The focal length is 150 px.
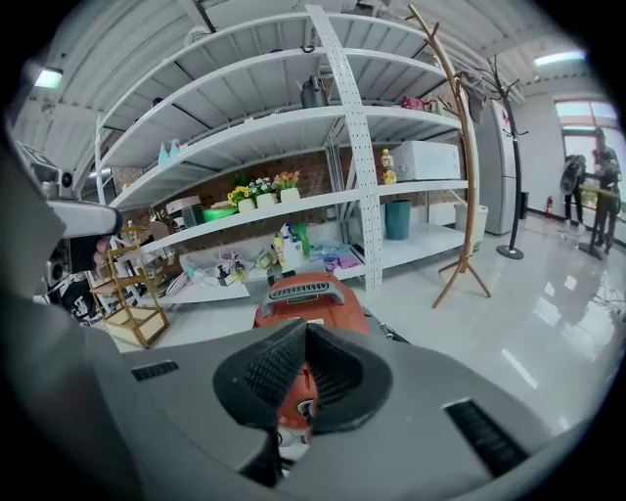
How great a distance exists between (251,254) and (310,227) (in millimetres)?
641

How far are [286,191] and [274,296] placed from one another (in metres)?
0.791

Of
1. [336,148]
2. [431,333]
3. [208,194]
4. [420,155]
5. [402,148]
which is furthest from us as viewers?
[208,194]

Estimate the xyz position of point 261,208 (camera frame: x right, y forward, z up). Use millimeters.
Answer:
(-243, 683, 203)

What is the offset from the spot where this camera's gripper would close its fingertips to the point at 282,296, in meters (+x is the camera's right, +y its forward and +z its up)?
(-0.043, 0.134, -0.023)

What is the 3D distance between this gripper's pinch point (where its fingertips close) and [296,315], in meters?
0.153

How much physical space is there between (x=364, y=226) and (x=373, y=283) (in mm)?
367

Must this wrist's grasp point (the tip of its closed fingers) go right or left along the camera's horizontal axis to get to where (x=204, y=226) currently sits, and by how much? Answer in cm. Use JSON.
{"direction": "left", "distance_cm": 56.5}

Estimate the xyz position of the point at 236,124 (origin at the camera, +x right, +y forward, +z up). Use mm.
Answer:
(-666, 985, 1111)

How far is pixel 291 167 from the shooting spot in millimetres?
1200

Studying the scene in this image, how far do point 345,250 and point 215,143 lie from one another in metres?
0.958

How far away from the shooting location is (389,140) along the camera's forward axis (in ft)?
3.521

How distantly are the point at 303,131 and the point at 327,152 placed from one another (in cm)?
42.0

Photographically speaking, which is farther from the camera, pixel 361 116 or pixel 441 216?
pixel 441 216

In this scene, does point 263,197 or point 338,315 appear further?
point 263,197

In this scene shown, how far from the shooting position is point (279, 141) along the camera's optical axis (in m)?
0.830

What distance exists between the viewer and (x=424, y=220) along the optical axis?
1397mm

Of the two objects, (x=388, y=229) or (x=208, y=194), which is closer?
(x=388, y=229)

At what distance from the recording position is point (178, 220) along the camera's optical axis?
783 millimetres

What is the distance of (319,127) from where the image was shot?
0.711 m

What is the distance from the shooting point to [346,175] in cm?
122.7

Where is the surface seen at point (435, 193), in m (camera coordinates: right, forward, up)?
(1.423, 1.343, 0.660)

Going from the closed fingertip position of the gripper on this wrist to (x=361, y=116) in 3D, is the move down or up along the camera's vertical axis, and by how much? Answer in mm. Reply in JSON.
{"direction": "up", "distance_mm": 705}

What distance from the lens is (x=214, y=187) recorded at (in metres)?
1.194

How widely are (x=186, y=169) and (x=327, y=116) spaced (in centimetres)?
95.0

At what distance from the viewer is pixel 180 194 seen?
3.826 ft

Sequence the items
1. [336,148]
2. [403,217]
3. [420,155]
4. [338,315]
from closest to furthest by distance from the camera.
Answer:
1. [338,315]
2. [420,155]
3. [403,217]
4. [336,148]
